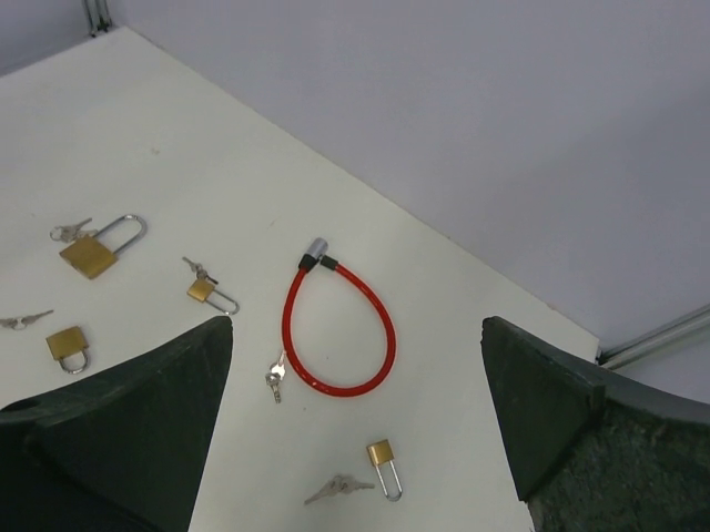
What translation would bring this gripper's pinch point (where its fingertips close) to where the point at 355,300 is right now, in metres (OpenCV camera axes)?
(-0.005, 0.028, 0.534)

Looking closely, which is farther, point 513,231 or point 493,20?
point 513,231

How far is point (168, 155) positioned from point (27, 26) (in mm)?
372

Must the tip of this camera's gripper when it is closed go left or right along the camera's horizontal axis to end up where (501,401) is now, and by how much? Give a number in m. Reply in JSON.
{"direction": "right", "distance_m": 0.043}

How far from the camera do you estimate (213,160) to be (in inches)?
29.48

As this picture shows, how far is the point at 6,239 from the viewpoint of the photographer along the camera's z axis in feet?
1.924

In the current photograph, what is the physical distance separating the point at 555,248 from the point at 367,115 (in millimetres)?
370

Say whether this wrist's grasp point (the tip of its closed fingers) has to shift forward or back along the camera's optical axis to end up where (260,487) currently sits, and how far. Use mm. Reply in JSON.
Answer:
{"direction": "forward", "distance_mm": 368}

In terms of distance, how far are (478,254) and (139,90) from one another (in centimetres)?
68.8

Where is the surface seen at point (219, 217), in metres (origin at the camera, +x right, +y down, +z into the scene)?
(-0.224, -0.085, 0.694)

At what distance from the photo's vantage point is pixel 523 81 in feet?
1.790

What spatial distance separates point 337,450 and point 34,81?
78.7 centimetres

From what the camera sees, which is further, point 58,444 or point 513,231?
point 513,231

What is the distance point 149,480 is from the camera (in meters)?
0.091

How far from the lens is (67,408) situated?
2.79 inches

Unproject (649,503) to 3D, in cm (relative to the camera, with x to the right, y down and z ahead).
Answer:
(4.4, 3.6, 6.6)

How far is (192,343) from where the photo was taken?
0.115 metres

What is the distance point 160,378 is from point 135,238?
61.6cm

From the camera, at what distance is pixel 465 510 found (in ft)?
1.857

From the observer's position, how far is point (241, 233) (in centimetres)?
69.1

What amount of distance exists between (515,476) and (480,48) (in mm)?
556

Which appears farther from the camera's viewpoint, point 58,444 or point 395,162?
point 395,162

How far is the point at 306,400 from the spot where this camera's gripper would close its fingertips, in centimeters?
46.7

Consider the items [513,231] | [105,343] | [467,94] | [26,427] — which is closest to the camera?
[26,427]

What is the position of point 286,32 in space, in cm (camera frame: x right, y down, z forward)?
(-11.3, -37.5, 67.7)

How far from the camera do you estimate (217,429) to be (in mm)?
537

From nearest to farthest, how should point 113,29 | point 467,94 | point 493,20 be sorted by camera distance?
point 493,20 < point 467,94 < point 113,29
